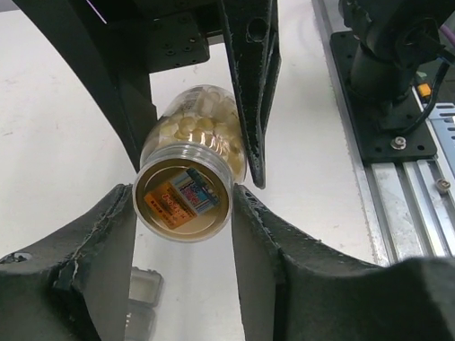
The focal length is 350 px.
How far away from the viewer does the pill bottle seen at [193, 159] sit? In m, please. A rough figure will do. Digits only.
0.13
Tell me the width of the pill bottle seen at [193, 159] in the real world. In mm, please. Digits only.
48
